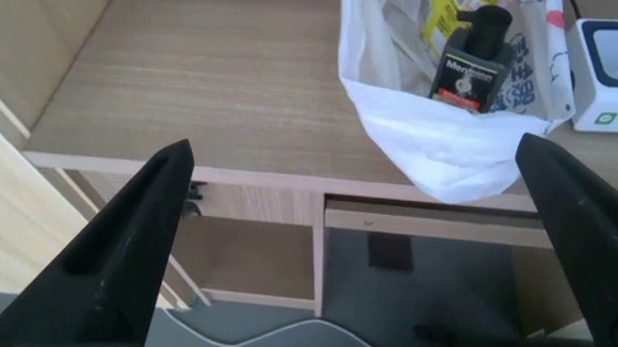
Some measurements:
By my estimate, the bag at (441, 141) is 36 cm from the camera.
Of the point at (223, 275) and the point at (385, 111), the one sitting further away is the point at (223, 275).
The picture puts the point at (474, 71) at a depth of 38 cm.
A straight line from the bag at (441, 141) to the point at (385, 111) would be 6 cm long.
